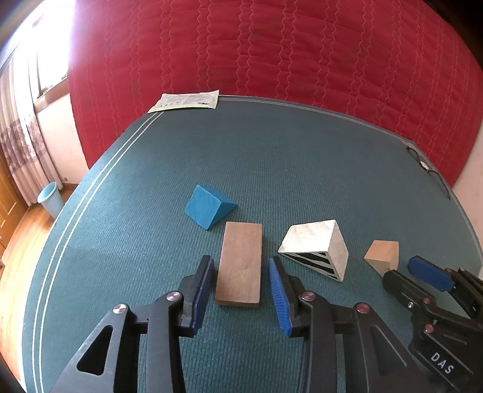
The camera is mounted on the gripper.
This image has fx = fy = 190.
Query: With the gripper opened to 60 millimetres, will the brown block at x=240, y=261 fit between the fingers?
Result: yes
Query: how far is the paper sheet at x=193, y=100 from the brown block at x=240, y=261 in real life
Use a full sentence.
Result: The Euclidean distance from the brown block at x=240, y=261 to the paper sheet at x=193, y=100 measures 366 millimetres.
Query: How far from the camera would you say the paper sheet is? Use a full sentence.
Result: The range from the camera to the paper sheet is 339 millimetres.
